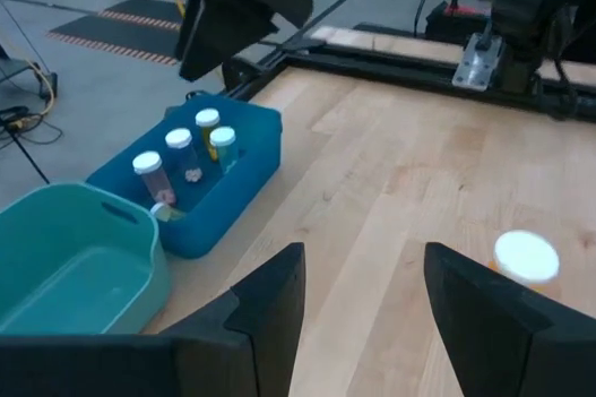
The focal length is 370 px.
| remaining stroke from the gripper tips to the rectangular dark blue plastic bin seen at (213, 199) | 8.6 in |
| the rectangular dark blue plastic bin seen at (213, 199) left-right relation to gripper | left |
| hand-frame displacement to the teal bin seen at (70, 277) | 10.2 in left, 5.2 in down, 7.8 in forward |
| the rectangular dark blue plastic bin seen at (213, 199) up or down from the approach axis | down |
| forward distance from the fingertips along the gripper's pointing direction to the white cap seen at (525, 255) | 5.6 in |
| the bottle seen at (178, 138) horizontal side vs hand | left |
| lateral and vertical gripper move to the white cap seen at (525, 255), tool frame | 5.2 in right, 3.0 in down |
